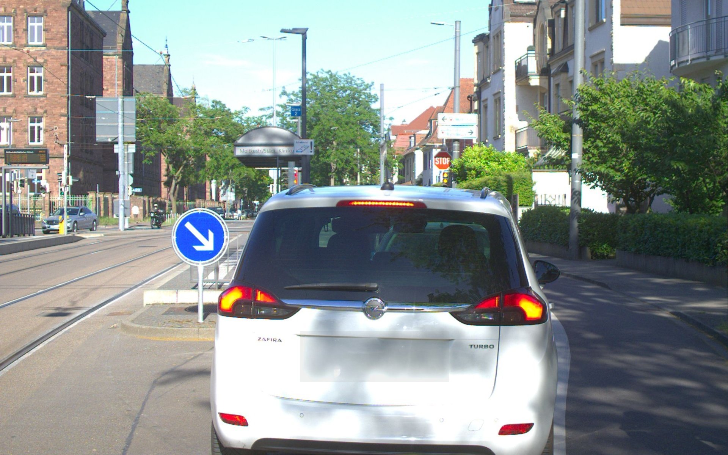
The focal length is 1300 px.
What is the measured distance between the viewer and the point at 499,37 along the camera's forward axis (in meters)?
72.2

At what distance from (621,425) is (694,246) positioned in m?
17.1

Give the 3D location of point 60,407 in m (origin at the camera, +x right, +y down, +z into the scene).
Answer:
(-2.28, 1.39, 9.83)

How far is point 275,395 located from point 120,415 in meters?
3.39

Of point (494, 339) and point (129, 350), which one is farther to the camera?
point (129, 350)

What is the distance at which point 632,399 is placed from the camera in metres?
10.7

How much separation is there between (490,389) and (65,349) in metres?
8.22

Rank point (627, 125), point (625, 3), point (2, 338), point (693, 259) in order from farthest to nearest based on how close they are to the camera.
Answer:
point (625, 3), point (627, 125), point (693, 259), point (2, 338)

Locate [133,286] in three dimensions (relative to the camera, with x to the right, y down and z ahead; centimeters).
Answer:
(-419, 117, 2390)

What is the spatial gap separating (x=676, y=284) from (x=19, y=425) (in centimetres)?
1792

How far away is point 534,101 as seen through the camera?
219 ft

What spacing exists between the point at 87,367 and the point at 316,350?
6.29 metres

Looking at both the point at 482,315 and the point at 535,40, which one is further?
the point at 535,40

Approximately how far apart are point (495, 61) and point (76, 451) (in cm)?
6806

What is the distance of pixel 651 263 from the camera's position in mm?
29113

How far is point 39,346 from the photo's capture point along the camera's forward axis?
1416 cm

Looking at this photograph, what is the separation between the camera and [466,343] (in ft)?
20.4

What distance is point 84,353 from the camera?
1320cm

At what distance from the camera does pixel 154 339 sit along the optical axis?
48.1 ft

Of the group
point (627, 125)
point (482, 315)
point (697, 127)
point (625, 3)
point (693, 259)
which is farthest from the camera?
point (625, 3)

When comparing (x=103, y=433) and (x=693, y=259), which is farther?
(x=693, y=259)

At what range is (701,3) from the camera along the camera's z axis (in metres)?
39.2

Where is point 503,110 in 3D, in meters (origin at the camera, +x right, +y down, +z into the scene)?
(7.78, -6.13, 71.19)
